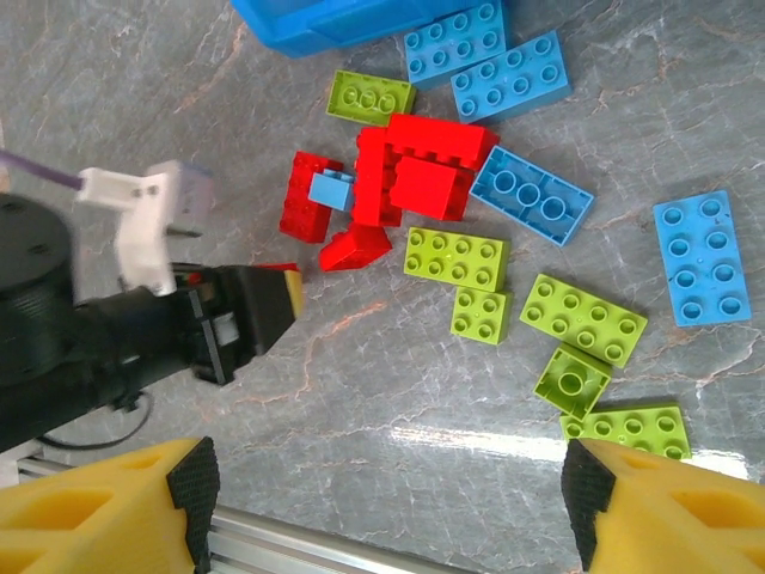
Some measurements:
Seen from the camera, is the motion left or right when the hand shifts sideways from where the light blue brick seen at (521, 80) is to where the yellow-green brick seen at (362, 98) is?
left
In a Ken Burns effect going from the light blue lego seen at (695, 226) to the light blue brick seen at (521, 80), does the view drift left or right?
left
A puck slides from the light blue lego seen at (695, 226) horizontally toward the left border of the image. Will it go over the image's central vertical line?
yes
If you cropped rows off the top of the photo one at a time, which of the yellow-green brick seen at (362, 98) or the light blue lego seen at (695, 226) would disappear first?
the yellow-green brick
